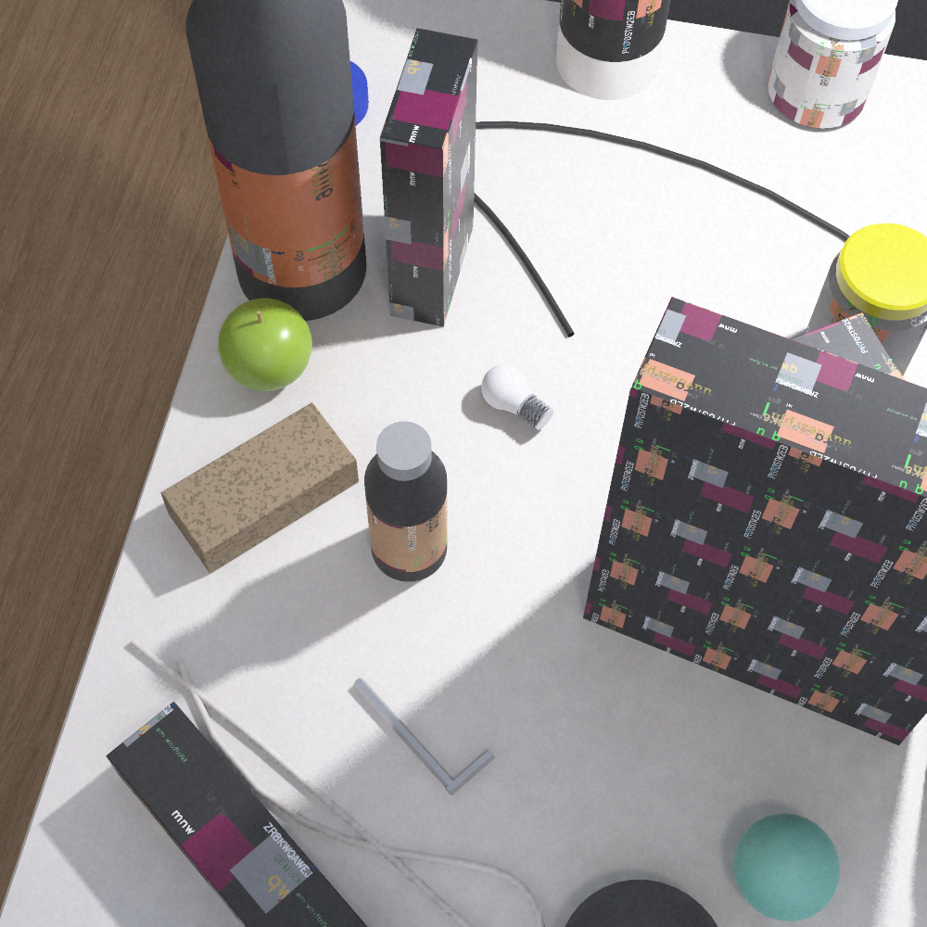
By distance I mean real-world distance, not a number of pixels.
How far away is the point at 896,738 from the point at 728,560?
0.187 m

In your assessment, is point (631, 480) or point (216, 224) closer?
point (631, 480)

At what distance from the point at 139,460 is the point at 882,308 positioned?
3.633 feet

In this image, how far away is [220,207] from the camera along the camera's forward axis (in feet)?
6.538

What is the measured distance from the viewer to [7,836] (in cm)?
161.6

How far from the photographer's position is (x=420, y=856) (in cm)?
86.4

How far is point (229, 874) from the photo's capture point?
0.825 m

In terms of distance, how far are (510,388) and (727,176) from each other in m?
0.244

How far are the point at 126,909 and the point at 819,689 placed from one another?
0.406 meters

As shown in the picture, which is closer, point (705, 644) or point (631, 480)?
point (631, 480)

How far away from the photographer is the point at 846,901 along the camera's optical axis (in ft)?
2.818

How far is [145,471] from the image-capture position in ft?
5.956

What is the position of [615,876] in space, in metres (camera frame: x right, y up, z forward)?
(0.085, -0.230, 0.864)

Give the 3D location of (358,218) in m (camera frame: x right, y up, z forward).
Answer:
(-0.067, 0.156, 0.984)

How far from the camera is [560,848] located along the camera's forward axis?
87.1 centimetres

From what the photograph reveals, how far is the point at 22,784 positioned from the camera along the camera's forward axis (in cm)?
164.2

